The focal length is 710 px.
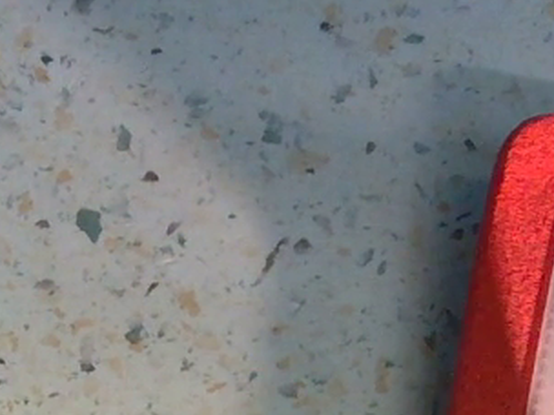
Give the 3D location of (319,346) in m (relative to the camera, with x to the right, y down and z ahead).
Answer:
(0.006, 0.019, 0.097)

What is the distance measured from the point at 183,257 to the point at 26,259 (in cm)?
2.1

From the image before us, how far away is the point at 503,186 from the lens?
9.5 cm

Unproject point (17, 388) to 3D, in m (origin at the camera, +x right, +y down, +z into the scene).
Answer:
(-0.034, 0.024, 0.089)

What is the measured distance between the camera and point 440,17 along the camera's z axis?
0.10m

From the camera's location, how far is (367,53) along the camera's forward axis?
0.10 m

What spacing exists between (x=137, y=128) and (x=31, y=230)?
1.9cm

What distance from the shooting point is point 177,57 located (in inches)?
3.70

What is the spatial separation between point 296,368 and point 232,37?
45mm

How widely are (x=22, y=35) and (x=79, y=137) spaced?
1.5cm

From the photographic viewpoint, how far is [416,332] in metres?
0.10

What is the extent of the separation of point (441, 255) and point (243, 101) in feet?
0.11

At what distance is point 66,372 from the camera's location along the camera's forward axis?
9.0cm

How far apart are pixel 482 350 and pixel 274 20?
0.05 meters

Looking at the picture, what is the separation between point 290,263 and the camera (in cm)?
9.6

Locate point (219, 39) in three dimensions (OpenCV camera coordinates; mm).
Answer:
(-8, -22, 95)

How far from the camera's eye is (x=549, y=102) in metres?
0.10

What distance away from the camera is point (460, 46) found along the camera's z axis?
0.10m
